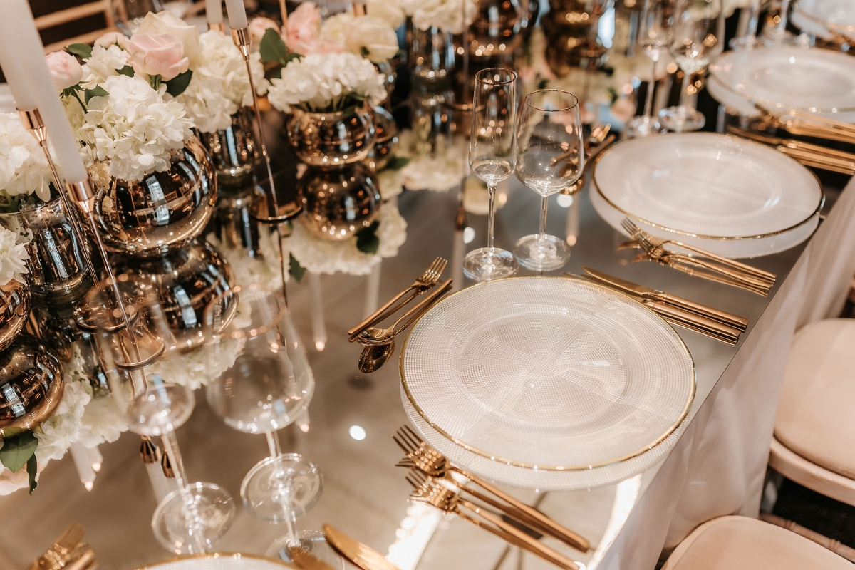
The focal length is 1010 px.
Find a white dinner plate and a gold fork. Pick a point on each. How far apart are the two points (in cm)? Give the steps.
White dinner plate: pixel (547, 374), depth ≈ 106.5 cm
Gold fork: pixel (512, 508), depth ≈ 95.1 cm
Offset across the image ≈ 12.5 cm
Depth offset = 106.5 - 95.1 = 11.4 cm
Distance = √(offset across the image² + depth offset²) = √(12.5² + 11.4²) = 16.9 cm
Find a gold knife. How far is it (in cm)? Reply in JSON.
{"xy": [667, 298], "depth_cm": 120.7}
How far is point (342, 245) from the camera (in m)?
1.34
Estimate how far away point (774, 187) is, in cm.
138.0
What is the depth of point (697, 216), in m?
1.33
